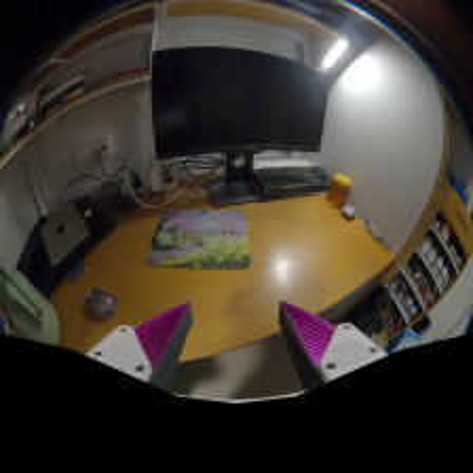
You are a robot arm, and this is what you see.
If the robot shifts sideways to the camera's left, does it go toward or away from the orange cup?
Away from
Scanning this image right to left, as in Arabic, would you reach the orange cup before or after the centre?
Before
